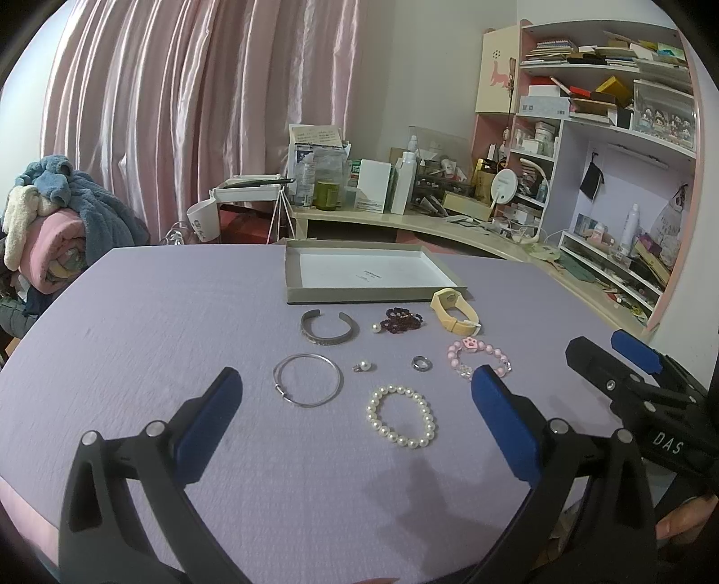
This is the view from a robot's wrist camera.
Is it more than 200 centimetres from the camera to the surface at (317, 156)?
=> No.
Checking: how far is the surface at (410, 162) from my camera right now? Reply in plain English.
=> The distance from the camera to the surface at (410, 162) is 109.4 centimetres.
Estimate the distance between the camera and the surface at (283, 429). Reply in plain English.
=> The surface at (283, 429) has a depth from the camera of 21.7 centimetres.
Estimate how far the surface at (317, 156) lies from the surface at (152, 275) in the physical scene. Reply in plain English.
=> The vector from the surface at (152, 275) to the surface at (317, 156) has a length of 67.2 centimetres.
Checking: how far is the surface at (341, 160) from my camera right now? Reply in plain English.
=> The z-distance from the camera to the surface at (341, 160) is 89.0 centimetres.
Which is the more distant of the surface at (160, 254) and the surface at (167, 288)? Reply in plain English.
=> Looking at the surface at (160, 254) and the surface at (167, 288), the one further back is the surface at (160, 254).
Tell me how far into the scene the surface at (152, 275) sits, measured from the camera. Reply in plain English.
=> Relative to the camera, the surface at (152, 275) sits at a depth of 40.1 centimetres.
